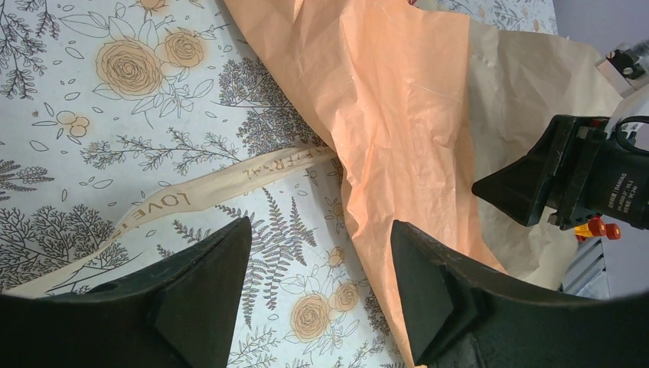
Q: Is the beige printed ribbon at (192,195) to the gripper's left or to its right?
A: Left
Q: Say the depth of the beige printed ribbon at (192,195). Round it. Write numbers in words.
A: Twenty-four centimetres
